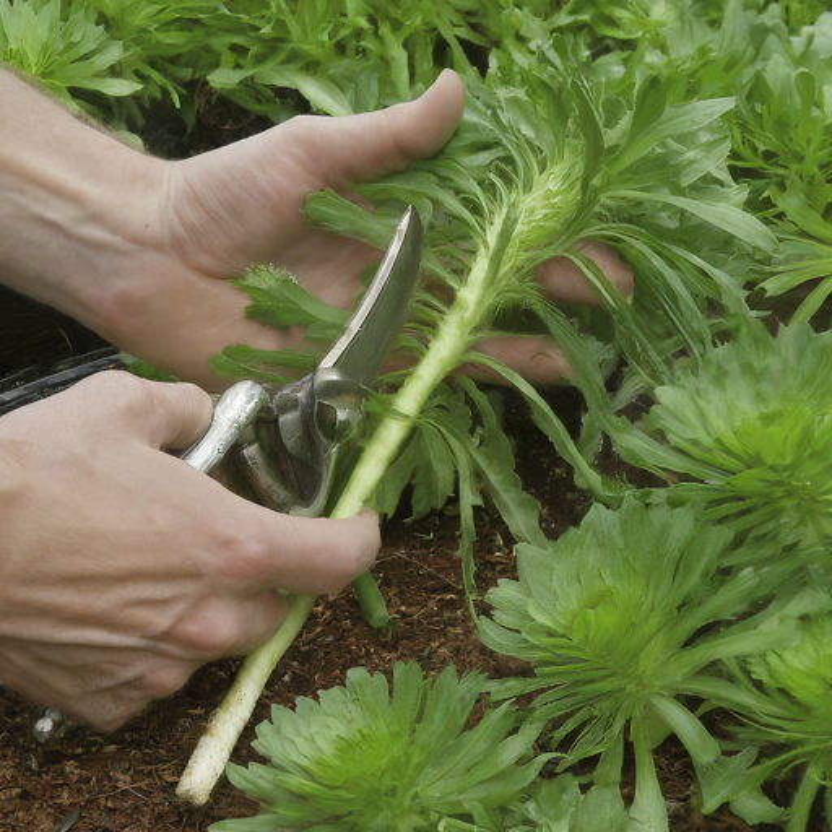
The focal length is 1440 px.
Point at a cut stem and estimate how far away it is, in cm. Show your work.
Position in the image: (343, 509)
Edges: (192, 801), (514, 221)
Size in pixels = sqrt((514 - 192)**2 + (801 - 221)**2) = 663 px
Physical size ~ 24.9 cm
Distance from the camera = focal length * physical size / size in pixels = 1440 * 24.9 / 663 = 54.1 cm
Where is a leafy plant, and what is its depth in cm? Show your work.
Position in the image: (493, 259)
Edges: (181, 792), (662, 83)
Size in pixels = sqrt((662 - 181)**2 + (792 - 83)**2) = 857 px
Physical size ~ 33.3 cm
Distance from the camera = focal length * physical size / size in pixels = 1440 * 33.3 / 857 = 56.0 cm
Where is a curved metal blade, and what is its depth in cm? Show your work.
Position in the image: (381, 307)
Edges: (350, 379), (418, 215)
Size in pixels = sqrt((418 - 350)**2 + (379 - 215)**2) = 178 px
Physical size ~ 6.5 cm
Distance from the camera = focal length * physical size / size in pixels = 1440 * 6.5 / 178 = 52.6 cm
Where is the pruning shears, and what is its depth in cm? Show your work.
Position in the image: (314, 402)
Edges: (249, 486), (421, 229)
Size in pixels = sqrt((421 - 249)**2 + (486 - 229)**2) = 309 px
Physical size ~ 11.1 cm
Distance from the camera = focal length * physical size / size in pixels = 1440 * 11.1 / 309 = 51.7 cm
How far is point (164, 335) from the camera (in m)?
0.630
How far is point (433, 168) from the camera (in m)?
0.576
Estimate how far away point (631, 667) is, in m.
0.442
